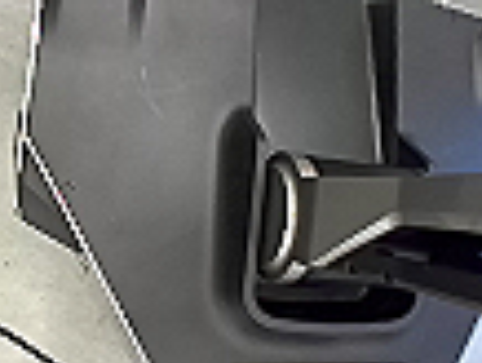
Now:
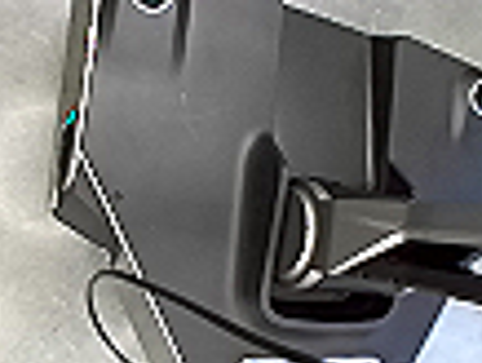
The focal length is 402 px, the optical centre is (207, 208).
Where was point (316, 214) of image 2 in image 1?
[298, 196]
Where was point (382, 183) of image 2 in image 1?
[392, 157]
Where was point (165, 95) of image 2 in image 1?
[122, 71]
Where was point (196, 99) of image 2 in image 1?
[159, 74]
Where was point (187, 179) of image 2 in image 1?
[152, 163]
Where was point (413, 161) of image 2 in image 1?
[429, 133]
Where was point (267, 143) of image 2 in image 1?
[243, 117]
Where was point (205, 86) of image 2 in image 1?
[168, 59]
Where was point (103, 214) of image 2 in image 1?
[57, 207]
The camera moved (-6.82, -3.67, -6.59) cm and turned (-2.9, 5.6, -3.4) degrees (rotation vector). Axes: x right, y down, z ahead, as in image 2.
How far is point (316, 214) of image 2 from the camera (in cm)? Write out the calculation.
Match in image 1: (298, 196)
Lens distortion: small
With the camera's turn undone = (298, 196) rotated by (2.9, -5.6, 3.4) degrees = (259, 180)
Parallax in x = 259 − 316 = -57 px
Pixels from centre = 259 − 207 = 52 px
Depth = (focal length × move right − pixels from centre × move ahead) ÷ parallax = (402 × (-6.82) − 52 × (-6.59)) ÷ (-57) = (-2741.64 − (-342.68)) ÷ (-57) = -2398.96 ÷ (-57) = 42.1 cm
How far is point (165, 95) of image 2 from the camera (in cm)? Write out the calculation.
Match in image 1: (122, 71)
Lens distortion: small
With the camera's turn undone = (122, 71) rotated by (2.9, -5.6, 3.4) degrees = (87, 38)
Parallax in x = 87 − 165 = -78 px
Pixels from centre = 87 − 207 = -120 px
Depth = (focal length × move right − pixels from centre × move ahead) ÷ parallax = (402 × (-6.82) − (-120) × (-6.59)) ÷ (-78) = (-2741.64 − 790.8) ÷ (-78) = -3532.44 ÷ (-78) = 45.3 cm
